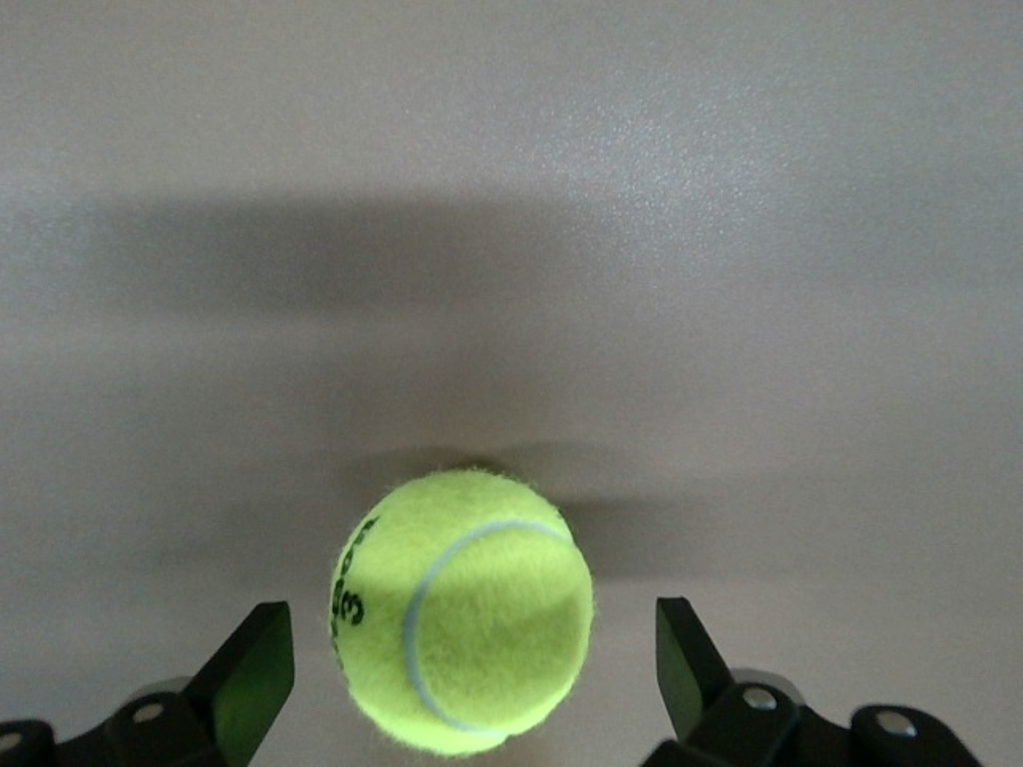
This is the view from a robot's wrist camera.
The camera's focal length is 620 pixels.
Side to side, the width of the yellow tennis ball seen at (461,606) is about 6.1 centimetres.
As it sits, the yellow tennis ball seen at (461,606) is 6.0 centimetres tall.
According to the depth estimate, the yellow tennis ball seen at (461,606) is 13.7 centimetres from the camera.
